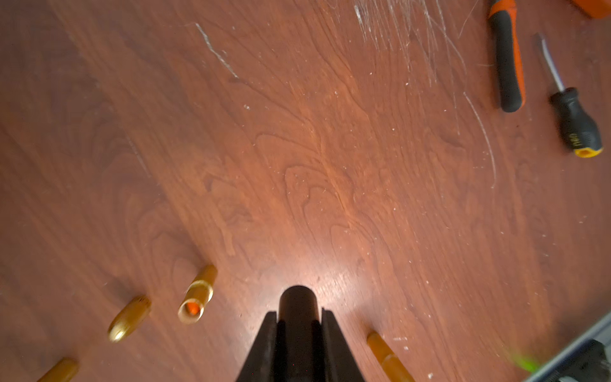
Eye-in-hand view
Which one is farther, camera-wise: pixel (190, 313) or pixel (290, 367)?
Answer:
Pixel (190, 313)
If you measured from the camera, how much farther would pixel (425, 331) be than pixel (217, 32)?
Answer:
7.5 centimetres
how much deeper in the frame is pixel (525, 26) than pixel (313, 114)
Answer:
3.7 centimetres
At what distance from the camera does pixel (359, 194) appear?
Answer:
23.8 centimetres
